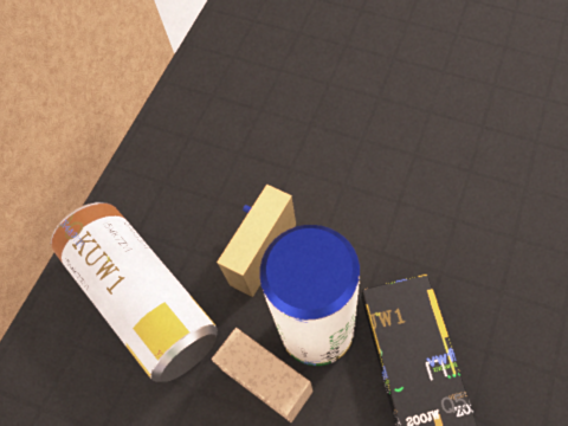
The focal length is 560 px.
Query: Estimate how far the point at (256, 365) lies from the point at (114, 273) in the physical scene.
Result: approximately 114 mm
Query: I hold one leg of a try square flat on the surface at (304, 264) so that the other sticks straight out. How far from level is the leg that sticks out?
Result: approximately 90 degrees
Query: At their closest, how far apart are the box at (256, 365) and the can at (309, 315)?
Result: approximately 11 mm
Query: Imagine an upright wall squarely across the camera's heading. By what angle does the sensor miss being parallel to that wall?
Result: approximately 64 degrees
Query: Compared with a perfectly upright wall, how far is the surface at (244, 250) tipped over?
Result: approximately 90 degrees
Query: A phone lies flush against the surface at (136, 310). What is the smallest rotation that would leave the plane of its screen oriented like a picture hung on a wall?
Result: approximately 78 degrees
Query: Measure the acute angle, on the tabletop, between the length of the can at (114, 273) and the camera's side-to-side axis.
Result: approximately 49 degrees
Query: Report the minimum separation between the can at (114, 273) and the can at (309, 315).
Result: approximately 42 mm
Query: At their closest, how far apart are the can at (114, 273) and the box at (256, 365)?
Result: approximately 13 mm
